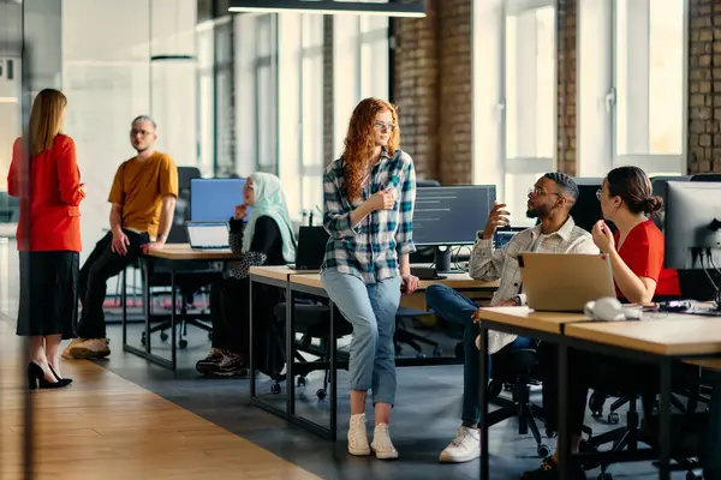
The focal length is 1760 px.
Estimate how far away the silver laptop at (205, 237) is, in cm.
1061.3
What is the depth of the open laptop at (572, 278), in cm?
553.8
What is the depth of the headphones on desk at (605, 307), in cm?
525.8
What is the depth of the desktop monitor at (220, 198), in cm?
1089.9
